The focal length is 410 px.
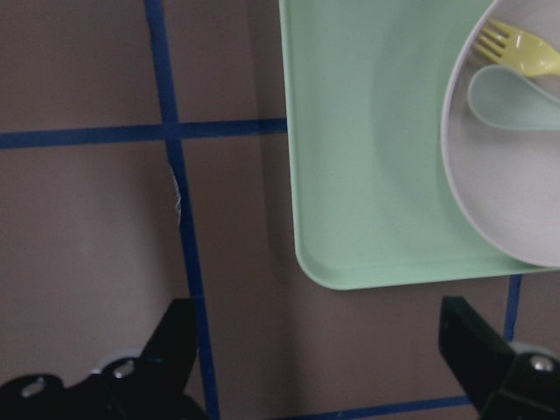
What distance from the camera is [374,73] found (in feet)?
0.841

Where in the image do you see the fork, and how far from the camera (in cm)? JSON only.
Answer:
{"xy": [521, 53], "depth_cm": 25.3}

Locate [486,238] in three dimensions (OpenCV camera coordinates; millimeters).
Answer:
(127, 19, 261)

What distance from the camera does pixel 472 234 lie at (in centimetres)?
29.3

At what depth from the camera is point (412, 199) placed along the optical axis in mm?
281

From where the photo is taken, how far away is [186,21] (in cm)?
23.8

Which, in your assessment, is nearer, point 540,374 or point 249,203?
point 540,374

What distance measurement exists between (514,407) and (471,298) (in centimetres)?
25.2

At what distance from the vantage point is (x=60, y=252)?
0.266 m

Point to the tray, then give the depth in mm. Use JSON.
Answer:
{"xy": [368, 174], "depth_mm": 272}

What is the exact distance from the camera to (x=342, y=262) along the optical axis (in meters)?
0.287

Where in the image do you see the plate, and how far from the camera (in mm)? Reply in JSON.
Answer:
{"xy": [507, 192], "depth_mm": 285}

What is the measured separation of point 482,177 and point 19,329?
0.332m

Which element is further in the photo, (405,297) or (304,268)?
(405,297)

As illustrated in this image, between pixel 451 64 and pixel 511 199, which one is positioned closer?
pixel 451 64

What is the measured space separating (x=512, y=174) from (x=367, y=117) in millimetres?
112

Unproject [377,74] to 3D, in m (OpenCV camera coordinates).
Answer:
(0.057, -0.084, 0.257)

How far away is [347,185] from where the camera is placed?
0.273 m

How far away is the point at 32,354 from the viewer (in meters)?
0.283

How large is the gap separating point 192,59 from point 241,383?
231 mm
